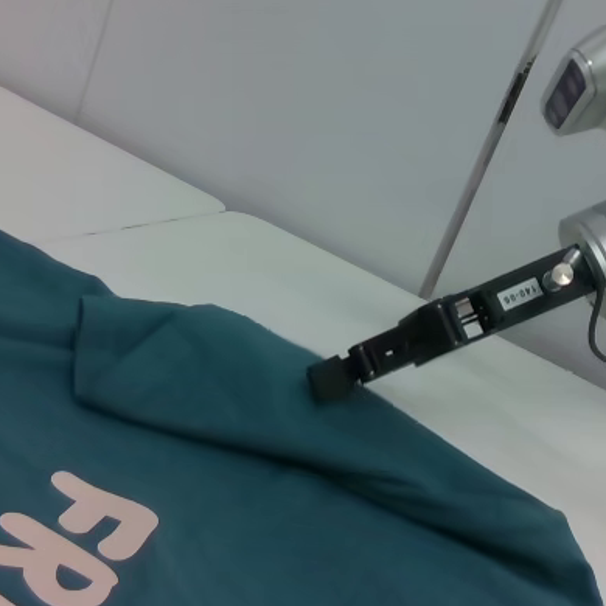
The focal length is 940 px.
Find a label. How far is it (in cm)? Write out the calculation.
Position in the image: (527, 291)
Opposite edges: (501, 302), (538, 286)
Size in pixels = √((538 − 501)² + (302 − 286)²) = 40 px
True size ≈ 1.9 cm
Distance = focal length × true size ÷ size in pixels = 940 × 1.9 ÷ 40 = 44.6 cm
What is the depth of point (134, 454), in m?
0.414
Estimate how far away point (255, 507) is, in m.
0.409
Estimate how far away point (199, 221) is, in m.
0.779
